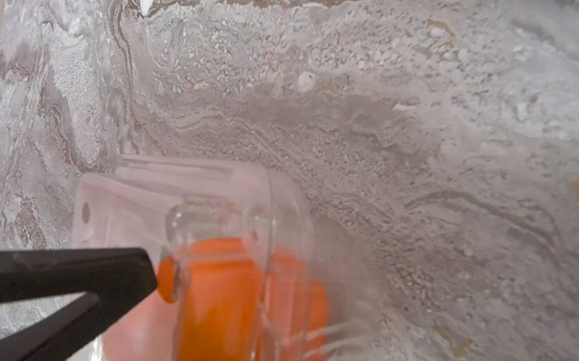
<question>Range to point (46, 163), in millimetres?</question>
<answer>368 millimetres</answer>
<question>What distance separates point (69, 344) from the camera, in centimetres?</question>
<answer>9 centimetres</answer>
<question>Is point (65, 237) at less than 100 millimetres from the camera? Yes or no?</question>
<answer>no</answer>
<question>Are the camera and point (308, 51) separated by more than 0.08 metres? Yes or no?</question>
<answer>yes</answer>
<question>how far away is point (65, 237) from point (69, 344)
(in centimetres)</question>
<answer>27 centimetres</answer>
